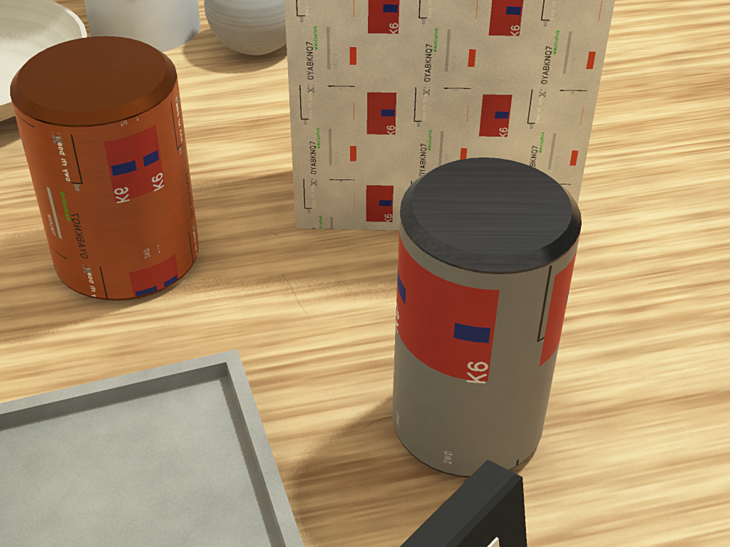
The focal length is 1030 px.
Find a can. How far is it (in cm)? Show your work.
Location: (108, 164)
Edges: (81, 38), (147, 295)
Size in the image = sqrt((147 - 81)^2 + (295 - 38)^2) = 265 px
True size: about 12.6 cm
Distance from the camera = focal length * true size / size in the image = 1030 * 12.6 / 265 = 49.0 cm
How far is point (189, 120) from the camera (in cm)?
63.3
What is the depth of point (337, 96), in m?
0.498
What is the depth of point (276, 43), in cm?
67.0
